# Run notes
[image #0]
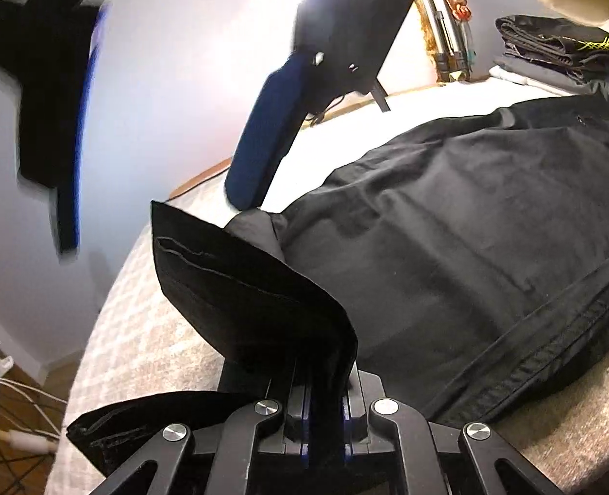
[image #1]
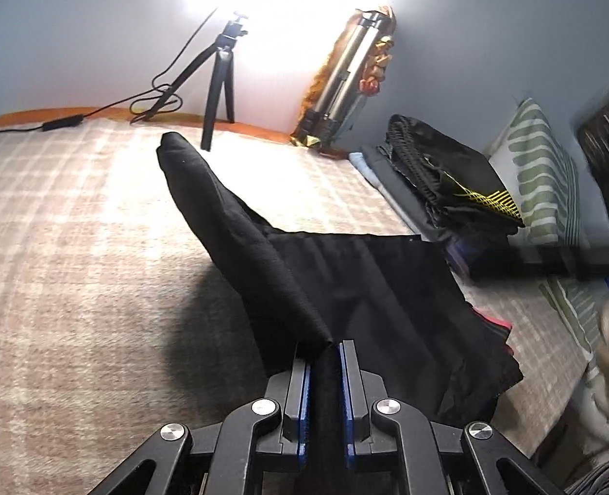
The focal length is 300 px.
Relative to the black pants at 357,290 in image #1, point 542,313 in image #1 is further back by 0.203 m.
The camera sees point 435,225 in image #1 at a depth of 0.390 m.
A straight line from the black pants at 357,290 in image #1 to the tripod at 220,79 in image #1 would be 0.335 m long.
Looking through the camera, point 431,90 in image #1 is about 0.579 m away.
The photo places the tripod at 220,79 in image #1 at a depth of 0.358 m.
